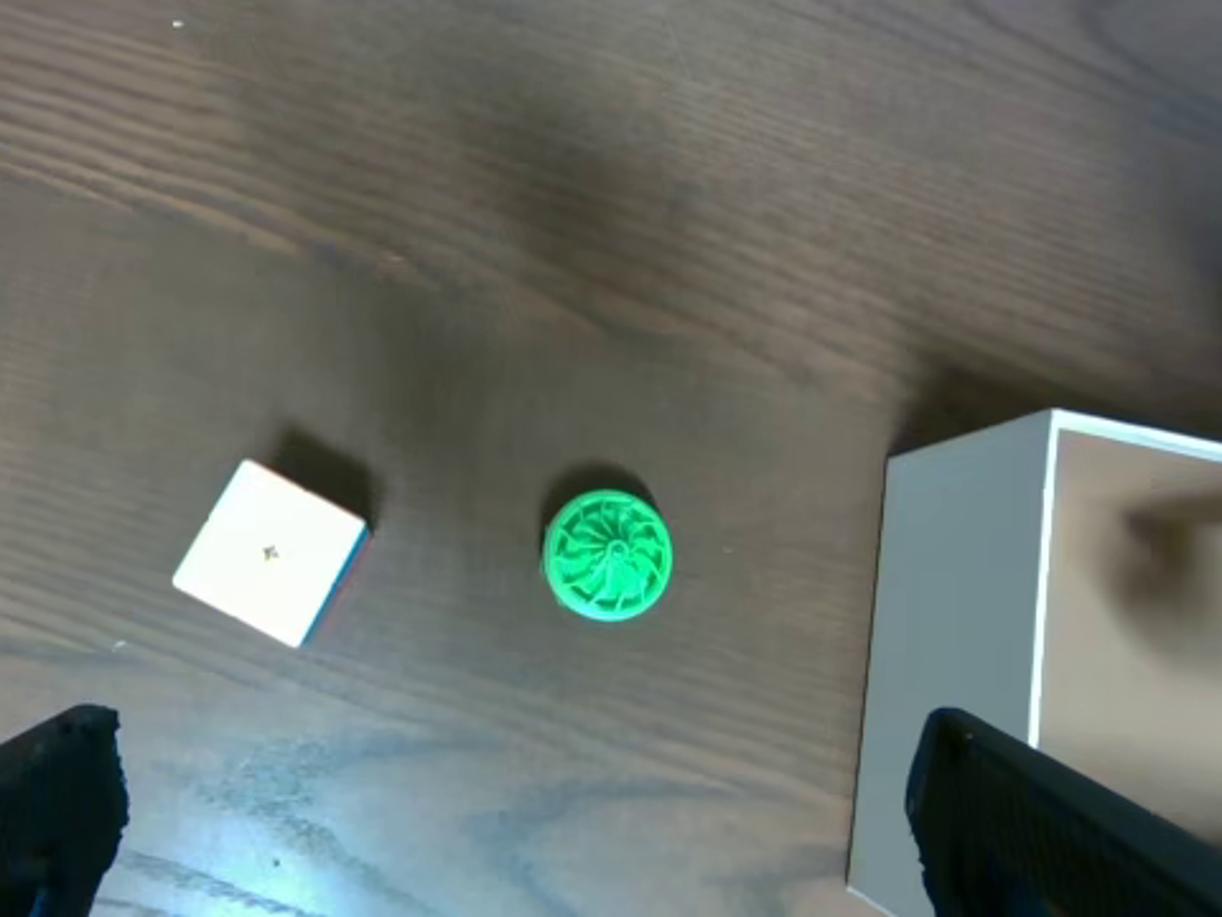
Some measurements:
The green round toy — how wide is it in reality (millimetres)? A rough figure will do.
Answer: 51
